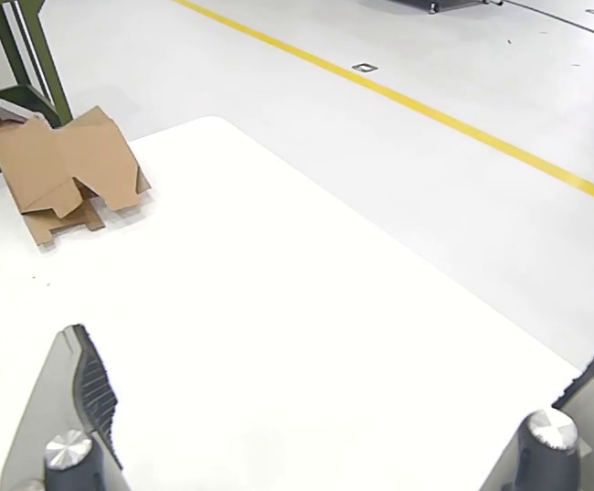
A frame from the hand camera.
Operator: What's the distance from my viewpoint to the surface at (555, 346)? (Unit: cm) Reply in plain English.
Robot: The z-distance from the camera to the surface at (555, 346) is 112.7 cm.
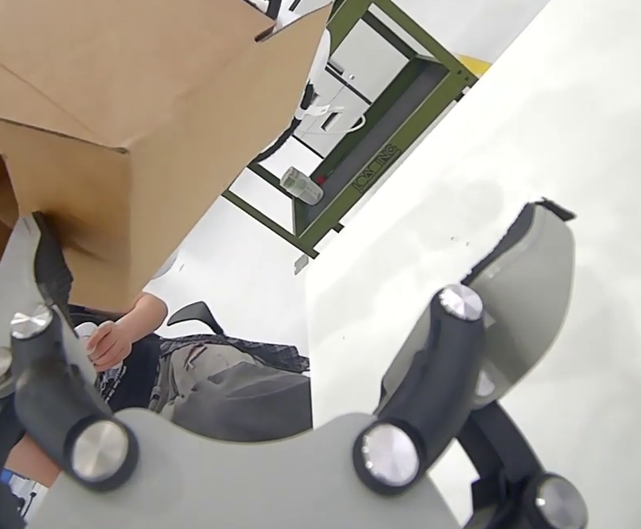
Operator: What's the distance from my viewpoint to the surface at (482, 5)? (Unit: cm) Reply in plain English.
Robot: The z-distance from the camera to the surface at (482, 5) is 198.9 cm.
